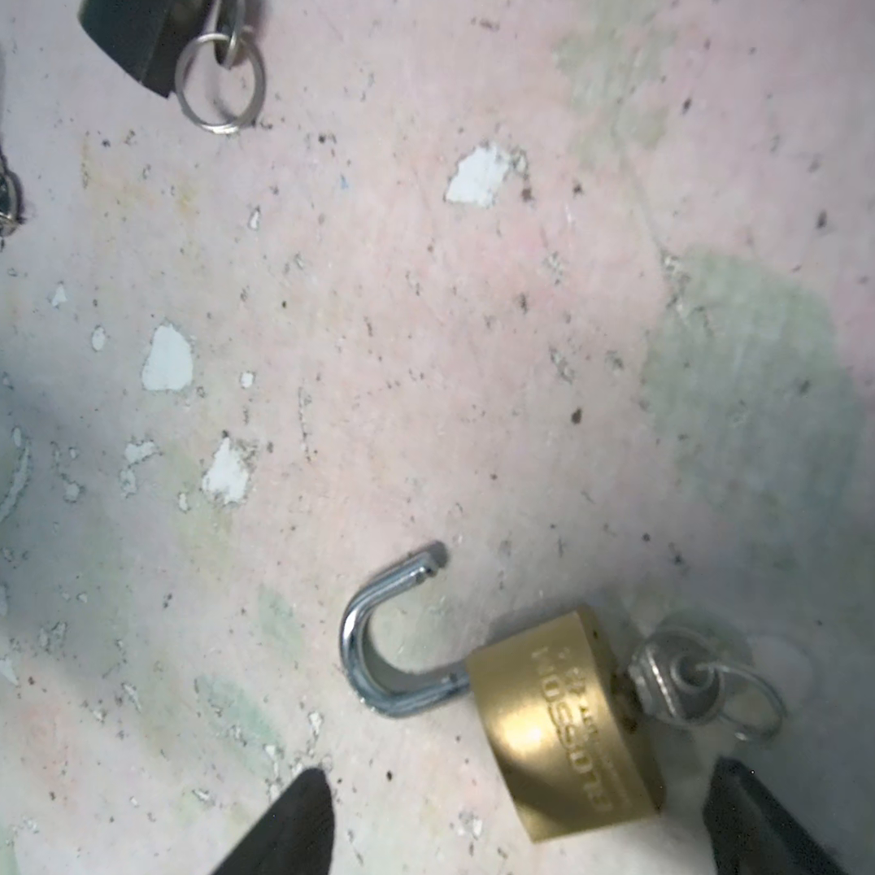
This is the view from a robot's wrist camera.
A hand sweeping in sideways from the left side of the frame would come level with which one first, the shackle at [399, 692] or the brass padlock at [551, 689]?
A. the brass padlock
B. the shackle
B. the shackle
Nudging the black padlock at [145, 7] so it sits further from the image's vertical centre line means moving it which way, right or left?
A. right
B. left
B. left
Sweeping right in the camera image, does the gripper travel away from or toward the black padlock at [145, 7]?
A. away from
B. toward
A. away from
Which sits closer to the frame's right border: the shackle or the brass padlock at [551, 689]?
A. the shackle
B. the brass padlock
B. the brass padlock
